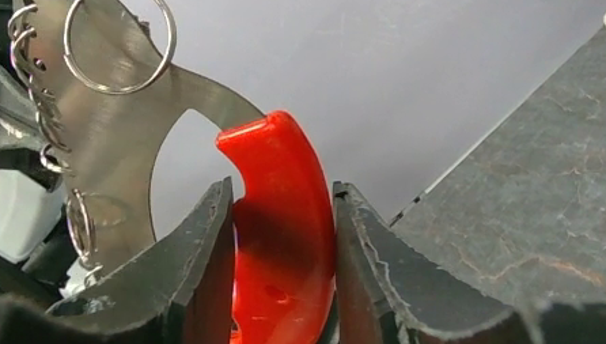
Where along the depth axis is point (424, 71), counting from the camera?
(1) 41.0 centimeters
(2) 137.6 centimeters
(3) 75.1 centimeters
3
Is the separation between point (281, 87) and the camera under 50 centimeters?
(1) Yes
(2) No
2
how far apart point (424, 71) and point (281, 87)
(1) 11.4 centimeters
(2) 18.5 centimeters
2
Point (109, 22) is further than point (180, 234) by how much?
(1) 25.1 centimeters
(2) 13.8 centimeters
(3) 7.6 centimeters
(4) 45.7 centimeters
3
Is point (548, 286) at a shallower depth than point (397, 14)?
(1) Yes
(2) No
1
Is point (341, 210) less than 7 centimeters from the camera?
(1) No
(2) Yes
1
